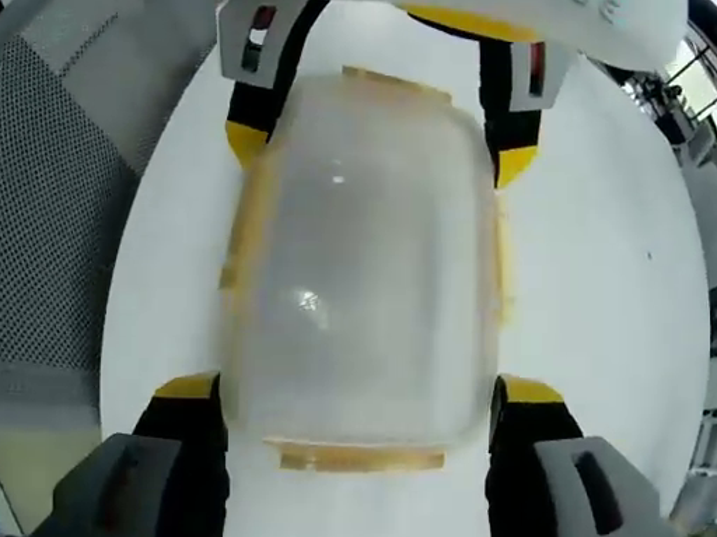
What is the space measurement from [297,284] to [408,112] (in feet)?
0.396

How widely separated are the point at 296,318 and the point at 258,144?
0.084m

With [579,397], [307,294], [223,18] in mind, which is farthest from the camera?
[579,397]

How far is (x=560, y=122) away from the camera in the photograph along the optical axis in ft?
0.947

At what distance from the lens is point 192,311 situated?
0.523 ft

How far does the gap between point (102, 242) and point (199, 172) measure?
0.095m

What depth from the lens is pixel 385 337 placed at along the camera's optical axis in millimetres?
145

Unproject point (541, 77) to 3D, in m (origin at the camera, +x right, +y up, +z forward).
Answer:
(0.071, 0.072, 0.080)

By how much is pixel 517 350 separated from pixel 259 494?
0.207 m

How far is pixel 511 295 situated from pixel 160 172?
0.913 ft

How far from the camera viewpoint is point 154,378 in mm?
144

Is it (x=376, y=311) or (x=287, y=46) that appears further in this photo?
(x=376, y=311)

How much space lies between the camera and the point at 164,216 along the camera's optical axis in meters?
0.167

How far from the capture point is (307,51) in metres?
0.224

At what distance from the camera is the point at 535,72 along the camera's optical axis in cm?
8.1

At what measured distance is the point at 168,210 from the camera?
16.8 cm

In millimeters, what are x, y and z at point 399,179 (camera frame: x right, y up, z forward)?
(23, 49, 158)

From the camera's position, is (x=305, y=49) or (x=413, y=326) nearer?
(x=413, y=326)

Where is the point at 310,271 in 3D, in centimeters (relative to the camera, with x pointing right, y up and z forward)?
(-2.4, -0.2, 14.5)

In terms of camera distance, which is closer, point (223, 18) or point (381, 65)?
point (223, 18)

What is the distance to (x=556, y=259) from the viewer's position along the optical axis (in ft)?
0.747

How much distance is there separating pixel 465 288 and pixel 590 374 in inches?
7.92

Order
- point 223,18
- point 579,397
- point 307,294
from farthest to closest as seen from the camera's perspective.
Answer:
point 579,397
point 307,294
point 223,18
